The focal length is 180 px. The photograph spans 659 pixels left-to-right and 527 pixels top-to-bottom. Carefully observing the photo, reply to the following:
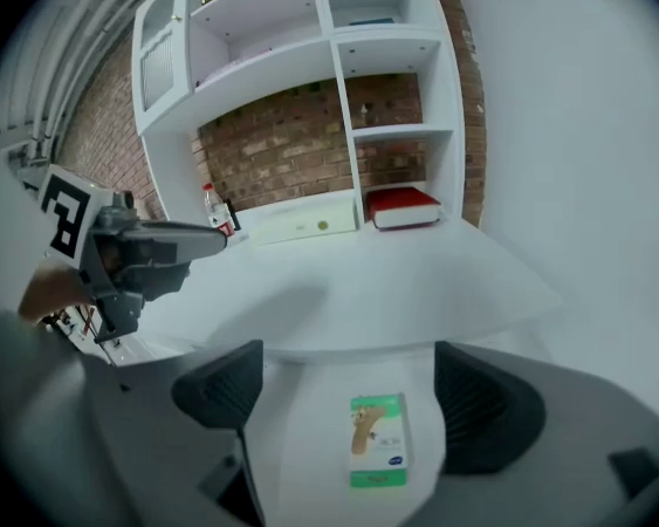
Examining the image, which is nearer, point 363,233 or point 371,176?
point 363,233

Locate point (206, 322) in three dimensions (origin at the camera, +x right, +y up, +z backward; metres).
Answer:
(-0.228, -0.110, -0.288)

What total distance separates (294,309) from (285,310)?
1.6cm

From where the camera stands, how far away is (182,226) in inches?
5.92

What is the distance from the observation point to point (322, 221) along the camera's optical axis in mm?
471

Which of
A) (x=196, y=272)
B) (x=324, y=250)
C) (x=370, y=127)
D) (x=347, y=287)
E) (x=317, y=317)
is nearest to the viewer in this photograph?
(x=317, y=317)

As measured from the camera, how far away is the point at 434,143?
42.7 cm

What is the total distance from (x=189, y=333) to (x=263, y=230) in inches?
13.32

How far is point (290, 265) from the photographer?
1.297ft

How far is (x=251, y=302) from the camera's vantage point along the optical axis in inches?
12.29

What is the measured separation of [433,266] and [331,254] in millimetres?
213

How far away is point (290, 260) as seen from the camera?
41.3 cm

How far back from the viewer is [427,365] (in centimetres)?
26.0

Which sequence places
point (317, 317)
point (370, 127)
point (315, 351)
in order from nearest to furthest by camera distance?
point (315, 351), point (317, 317), point (370, 127)

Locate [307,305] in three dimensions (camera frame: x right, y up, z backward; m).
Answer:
(-0.036, -0.066, -0.278)

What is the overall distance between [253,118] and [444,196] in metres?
0.81

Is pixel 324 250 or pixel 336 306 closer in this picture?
pixel 336 306

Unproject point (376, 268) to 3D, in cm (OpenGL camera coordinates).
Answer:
(8.6, -1.0, -31.8)

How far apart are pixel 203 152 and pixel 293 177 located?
0.50m

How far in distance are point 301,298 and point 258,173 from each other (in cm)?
70.2

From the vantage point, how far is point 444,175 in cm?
42.9

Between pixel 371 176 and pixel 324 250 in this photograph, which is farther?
pixel 371 176

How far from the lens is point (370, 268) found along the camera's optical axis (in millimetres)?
322
